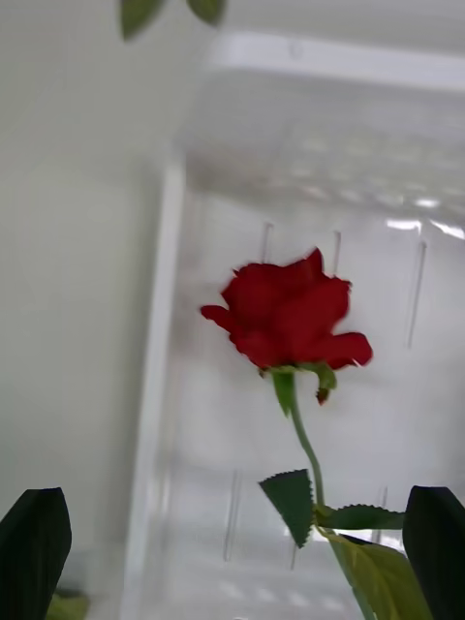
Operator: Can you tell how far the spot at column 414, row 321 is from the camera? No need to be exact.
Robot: 0.27 m
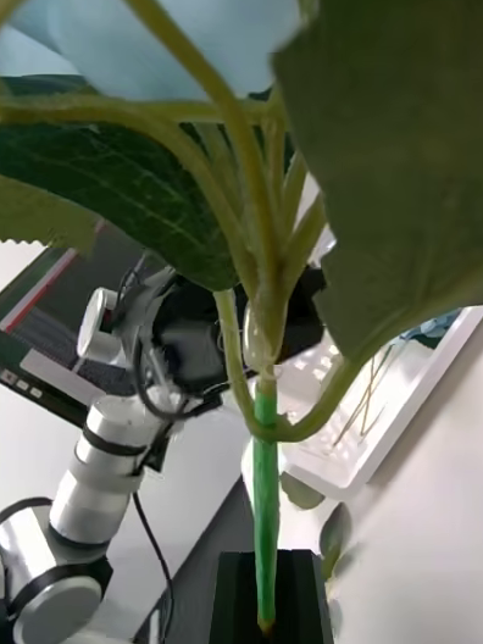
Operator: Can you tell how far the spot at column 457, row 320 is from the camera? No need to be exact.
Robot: 0.56 m
